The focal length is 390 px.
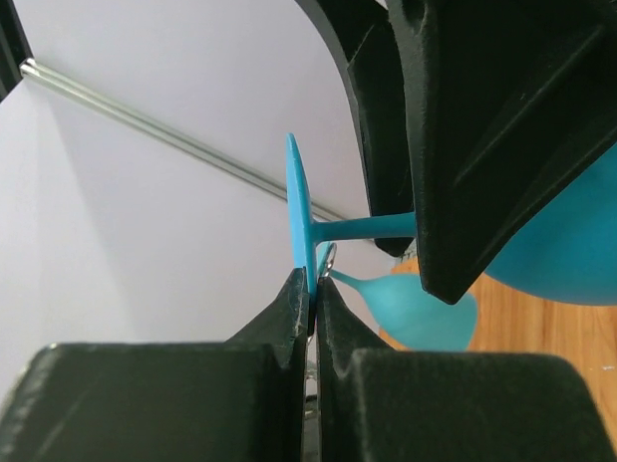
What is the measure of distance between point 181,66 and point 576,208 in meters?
0.739

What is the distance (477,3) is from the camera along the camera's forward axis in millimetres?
88

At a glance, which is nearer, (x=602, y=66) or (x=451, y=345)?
(x=602, y=66)

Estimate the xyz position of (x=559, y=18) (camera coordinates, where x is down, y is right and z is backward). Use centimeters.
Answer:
(-5.0, 5.9, -8.9)

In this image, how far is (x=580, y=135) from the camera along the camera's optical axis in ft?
0.324

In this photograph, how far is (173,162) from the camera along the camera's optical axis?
88.9 cm

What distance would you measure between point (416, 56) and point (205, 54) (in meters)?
0.669

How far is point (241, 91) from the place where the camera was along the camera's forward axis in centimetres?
72.2

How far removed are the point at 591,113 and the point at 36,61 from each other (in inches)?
38.66

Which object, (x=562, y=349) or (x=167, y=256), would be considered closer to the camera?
(x=562, y=349)

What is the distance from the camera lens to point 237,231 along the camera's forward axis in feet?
2.933

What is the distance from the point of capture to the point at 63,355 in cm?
3.4

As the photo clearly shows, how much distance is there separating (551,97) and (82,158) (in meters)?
0.901

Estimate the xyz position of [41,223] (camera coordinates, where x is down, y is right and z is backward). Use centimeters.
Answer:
(-1.4, -51.0, -74.5)

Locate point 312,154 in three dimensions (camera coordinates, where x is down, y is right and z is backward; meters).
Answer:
(-0.161, 0.009, -0.824)

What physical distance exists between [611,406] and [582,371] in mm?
47

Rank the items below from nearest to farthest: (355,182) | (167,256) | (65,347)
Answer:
(65,347), (167,256), (355,182)

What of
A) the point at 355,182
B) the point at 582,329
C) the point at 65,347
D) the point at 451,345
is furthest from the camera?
the point at 355,182

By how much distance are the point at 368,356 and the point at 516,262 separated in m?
0.104

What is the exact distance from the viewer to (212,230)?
871 millimetres

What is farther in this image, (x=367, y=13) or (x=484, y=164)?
(x=367, y=13)

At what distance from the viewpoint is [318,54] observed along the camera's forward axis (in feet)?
2.010

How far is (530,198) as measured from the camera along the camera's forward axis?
4.06 inches
